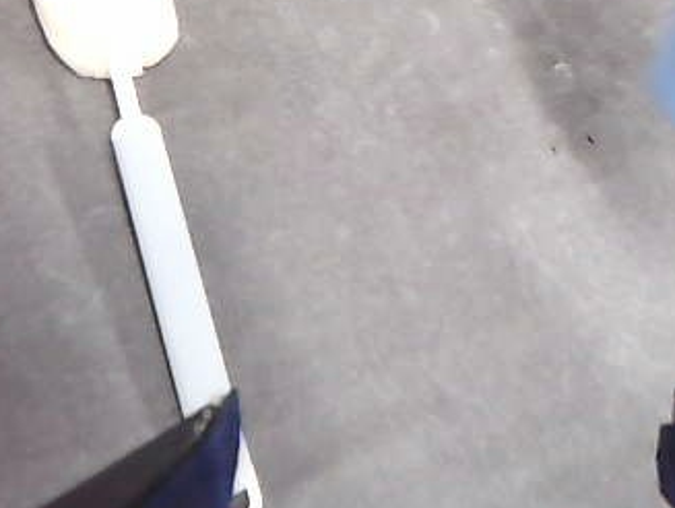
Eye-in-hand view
dist the brush at column 159, row 257 to the point at column 626, row 75: 291 mm
the brush at column 159, row 257 camera distance: 367 mm
3D dist the point at column 135, row 77 to the point at column 139, row 11: 36 mm
the point at column 581, row 292 z distance from camera: 433 mm
